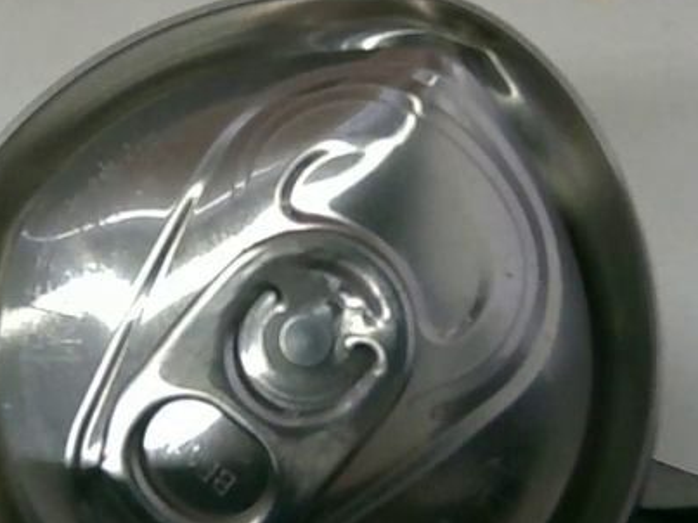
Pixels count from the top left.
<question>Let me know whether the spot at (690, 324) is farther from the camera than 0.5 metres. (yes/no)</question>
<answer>no</answer>
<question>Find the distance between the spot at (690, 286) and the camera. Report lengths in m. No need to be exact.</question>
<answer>approx. 0.24 metres</answer>
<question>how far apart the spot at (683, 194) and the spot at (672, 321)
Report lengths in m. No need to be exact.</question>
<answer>approx. 0.05 metres</answer>
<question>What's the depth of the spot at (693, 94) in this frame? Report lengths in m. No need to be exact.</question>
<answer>approx. 0.25 metres</answer>
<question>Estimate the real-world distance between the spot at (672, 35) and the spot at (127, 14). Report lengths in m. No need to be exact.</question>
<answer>approx. 0.20 metres</answer>
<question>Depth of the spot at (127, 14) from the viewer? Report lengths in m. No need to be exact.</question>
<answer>approx. 0.24 metres</answer>
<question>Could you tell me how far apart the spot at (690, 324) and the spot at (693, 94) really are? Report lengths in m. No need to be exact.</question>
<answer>approx. 0.09 metres</answer>
